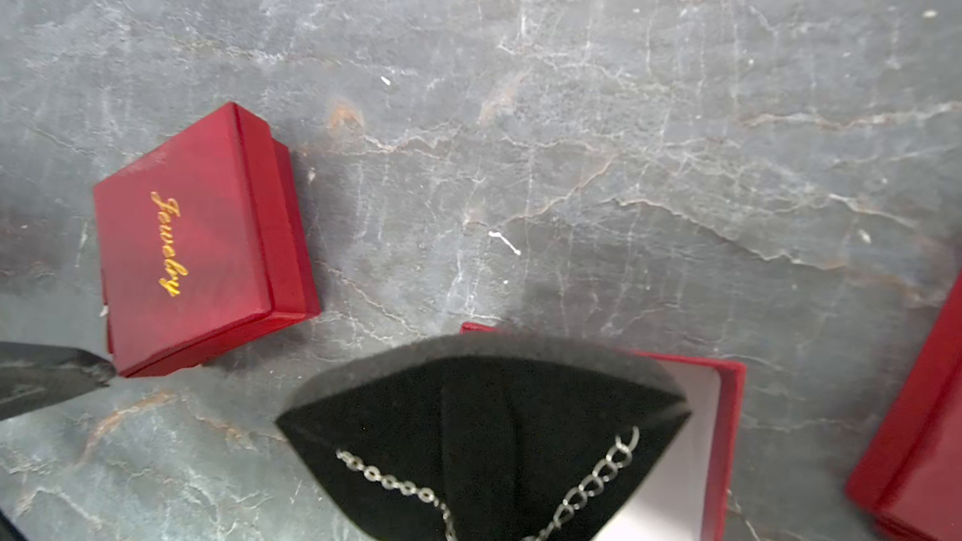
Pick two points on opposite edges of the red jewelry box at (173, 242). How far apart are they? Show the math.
Actual size ≈ 8.8 cm
Edges: (101, 257), (299, 218)
Size in the image = √((299 − 101)² + (257 − 218)²) = 202 px
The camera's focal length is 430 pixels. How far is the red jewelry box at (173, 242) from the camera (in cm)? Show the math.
Distance = focal length × actual size ÷ size in the image = 430 × 8.8 ÷ 202 = 18.7 cm
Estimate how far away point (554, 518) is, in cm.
8.1
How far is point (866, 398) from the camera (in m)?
0.129
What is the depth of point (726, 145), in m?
0.147
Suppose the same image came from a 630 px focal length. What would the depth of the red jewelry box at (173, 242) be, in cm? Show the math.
Distance = focal length × actual size ÷ size in the image = 630 × 8.8 ÷ 202 = 27.4 cm
